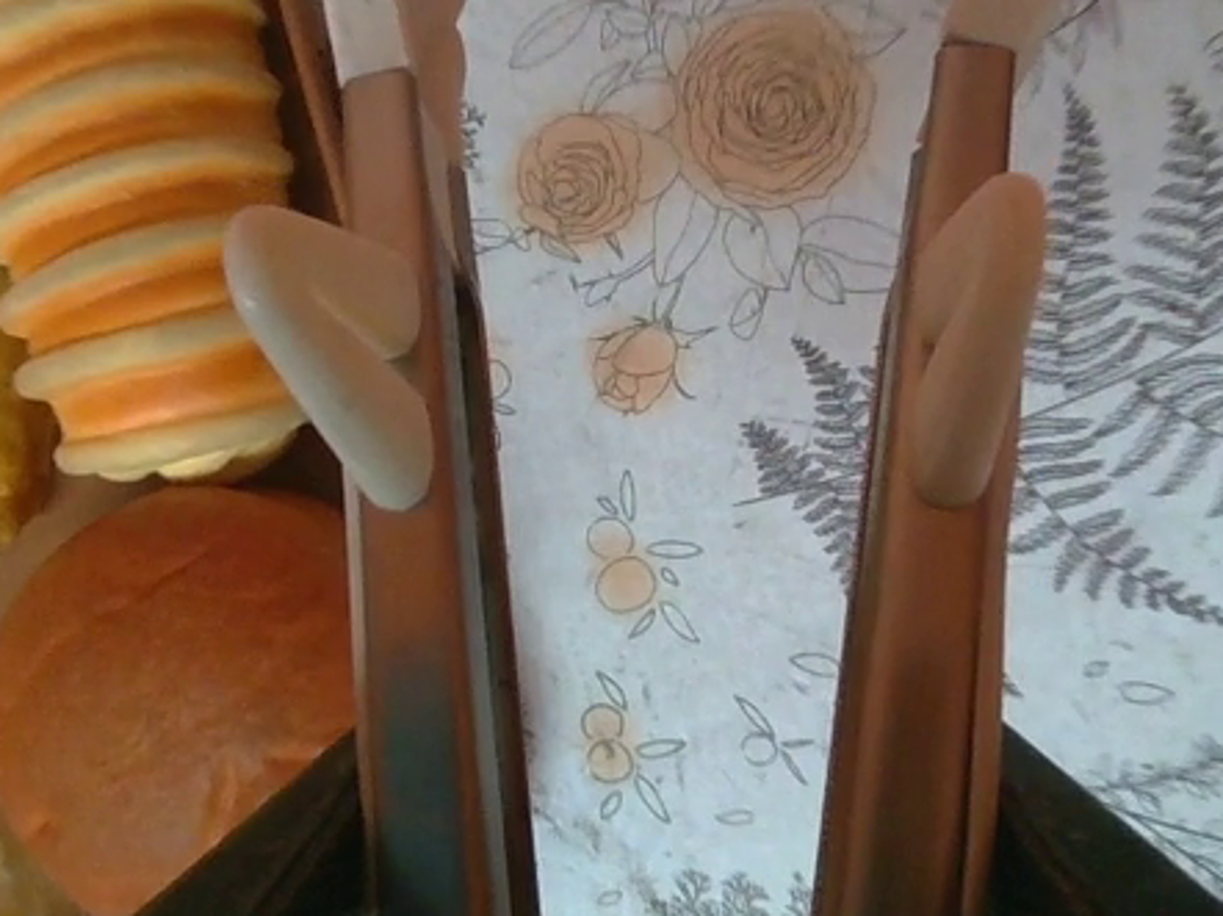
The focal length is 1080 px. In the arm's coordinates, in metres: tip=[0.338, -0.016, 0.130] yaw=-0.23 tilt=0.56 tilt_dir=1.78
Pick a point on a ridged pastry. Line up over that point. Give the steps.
Ridged pastry: at (87, 117)
Where the gripper would land: (822, 586)
Gap right in the image ≈ -0.129 m
Gap up in the image ≈ 0.090 m
Image right, in the arm's axes = (cos(yaw), sin(yaw)) = (cos(-0.23), sin(-0.23)) = (0.974, -0.228)
Image up, in the arm's axes = (-sin(yaw), cos(yaw)) = (0.228, 0.974)
Move = gap right × image right + gap up × image up = -0.129 × (0.974, -0.228) + 0.090 × (0.228, 0.974) = (-0.105, 0.117) m
Goal = tip + move = (0.338, -0.016) + (-0.105, 0.117) = (0.233, 0.101) m
Length of the move = √((-0.105)² + 0.117²) = 0.157 m
Lined up before moving (within 0.02 m)? 0.157 ≥ 0.02, so no
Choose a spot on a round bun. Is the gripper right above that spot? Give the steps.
Round bun: at (161, 684)
Where the gripper would land: (822, 586)
Gap right in the image ≈ -0.110 m
Gap up in the image ≈ -0.013 m
Image right, in the arm's axes = (cos(yaw), sin(yaw)) = (cos(-0.23), sin(-0.23)) = (0.974, -0.228)
Image up, in the arm's axes = (-sin(yaw), cos(yaw)) = (0.228, 0.974)
Move = gap right × image right + gap up × image up = -0.110 × (0.974, -0.228) + (-0.013) × (0.228, 0.974) = (-0.110, 0.012) m
Goal = tip + move = (0.338, -0.016) + (-0.110, 0.012) = (0.228, -0.004) m
Length of the move = √((-0.110)² + 0.012²) = 0.111 m
Lined up (within 0.02 m)? 0.111 ≥ 0.02, so no
